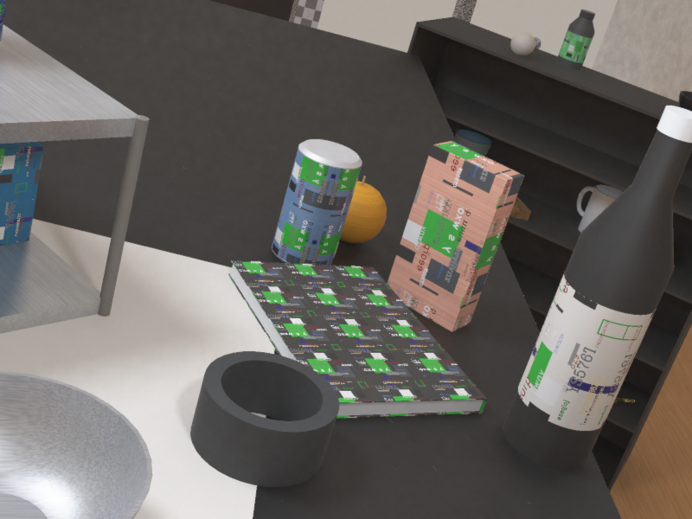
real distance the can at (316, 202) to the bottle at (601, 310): 33.5 centimetres
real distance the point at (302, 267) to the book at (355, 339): 13.1 centimetres
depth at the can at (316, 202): 101.4 centimetres
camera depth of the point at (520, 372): 97.9 centimetres
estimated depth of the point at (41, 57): 86.1 centimetres
